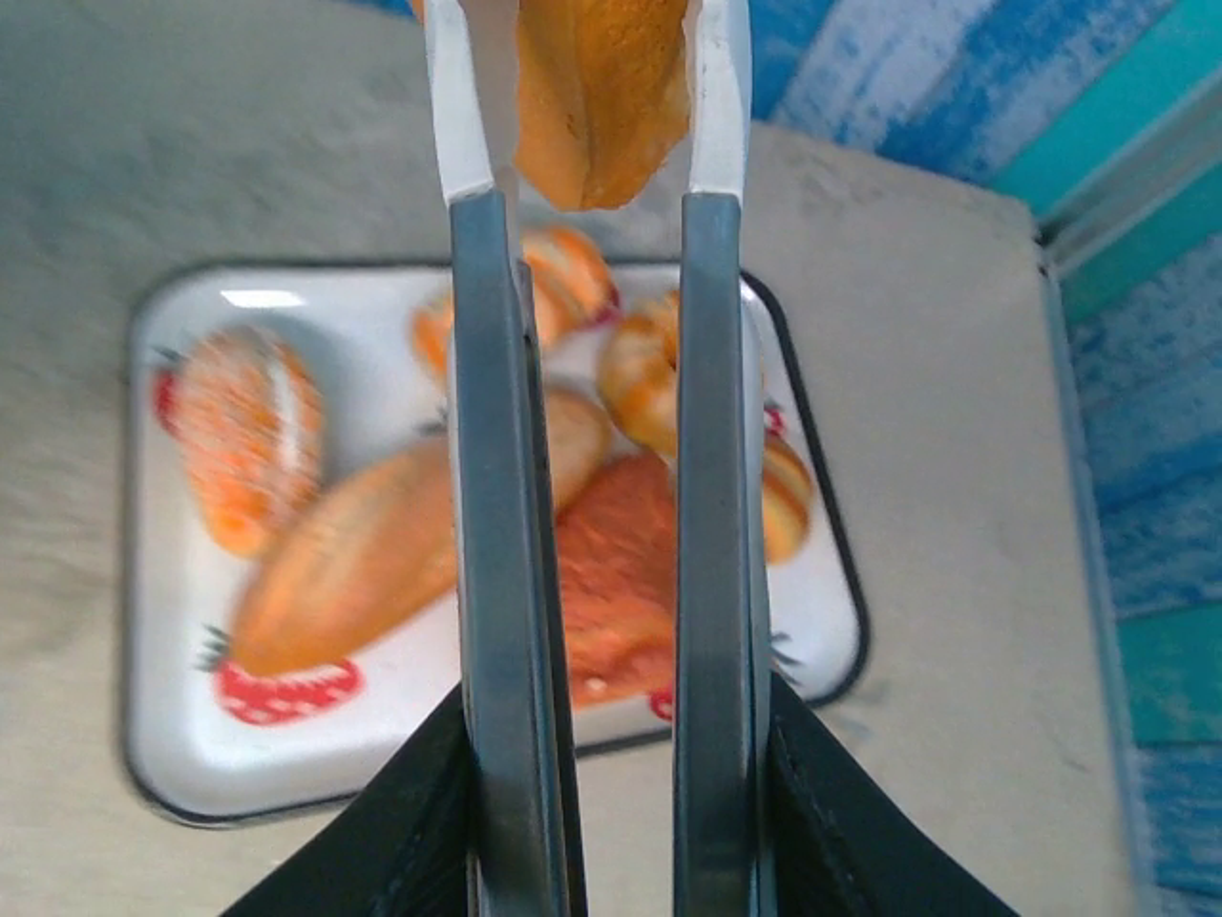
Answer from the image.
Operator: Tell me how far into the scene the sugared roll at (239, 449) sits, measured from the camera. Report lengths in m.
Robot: 0.31 meters
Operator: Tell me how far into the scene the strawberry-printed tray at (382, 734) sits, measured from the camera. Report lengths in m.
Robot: 0.33 meters
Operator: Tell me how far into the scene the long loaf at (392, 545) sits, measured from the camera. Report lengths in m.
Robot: 0.31 meters
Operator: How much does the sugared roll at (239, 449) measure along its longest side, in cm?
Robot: 9 centimeters
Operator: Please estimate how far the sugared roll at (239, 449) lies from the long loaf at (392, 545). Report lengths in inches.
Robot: 3 inches
